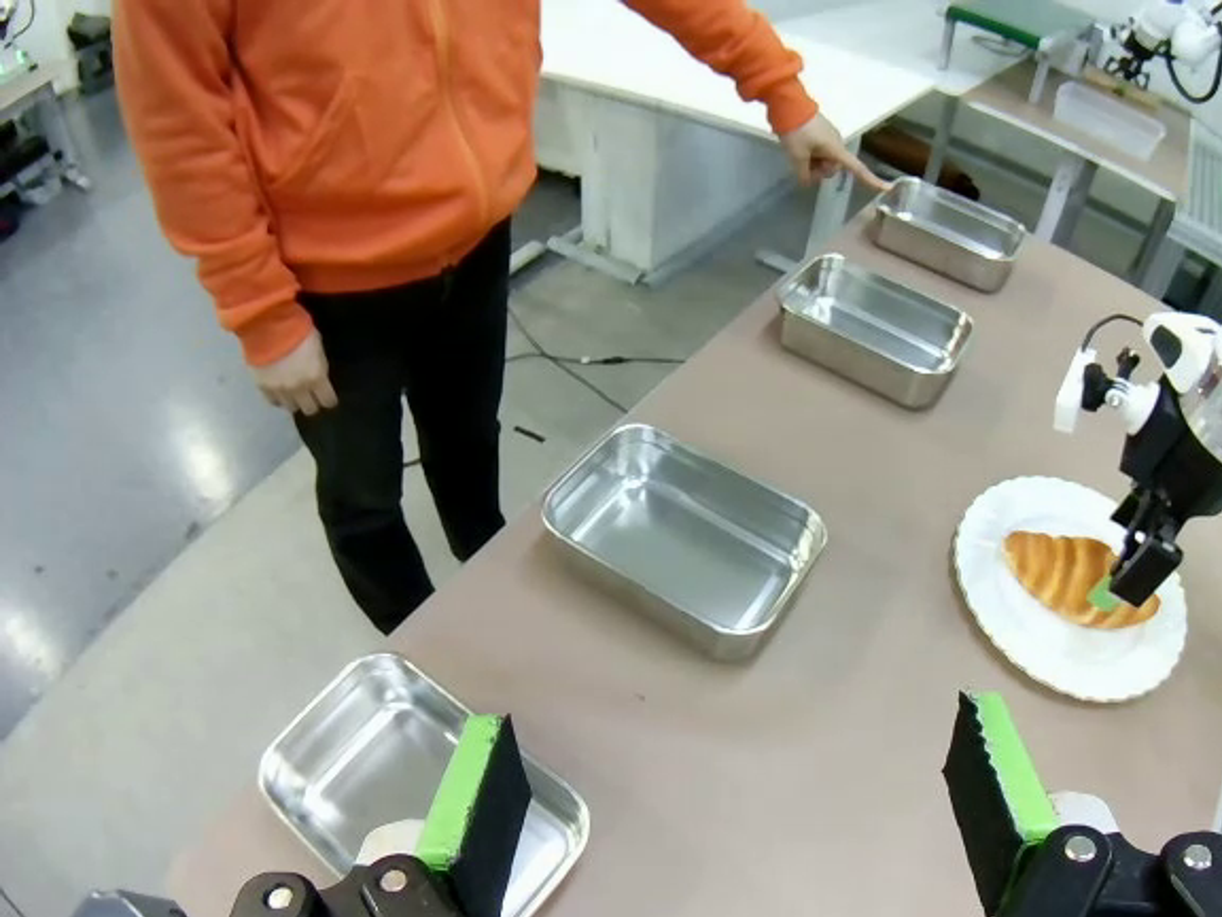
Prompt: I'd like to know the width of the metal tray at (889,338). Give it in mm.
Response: That'd be about 193 millimeters.

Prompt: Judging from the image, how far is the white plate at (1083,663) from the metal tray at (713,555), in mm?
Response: My estimate is 301 millimeters.

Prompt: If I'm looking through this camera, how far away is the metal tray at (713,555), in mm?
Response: Somewhere near 576 millimeters.

